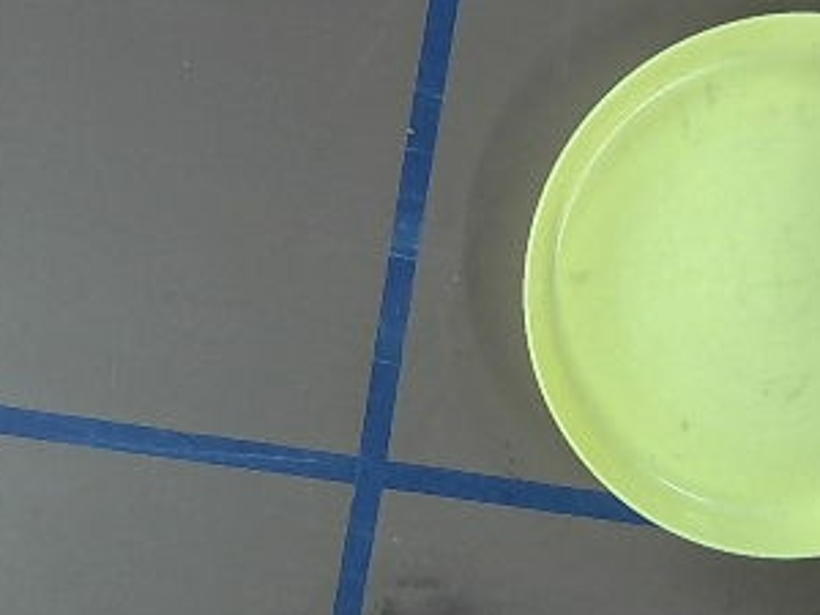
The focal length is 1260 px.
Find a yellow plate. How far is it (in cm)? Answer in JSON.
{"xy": [791, 282], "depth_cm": 43.9}
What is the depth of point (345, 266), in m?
0.43
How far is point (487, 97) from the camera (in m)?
0.43
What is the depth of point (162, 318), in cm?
43.3
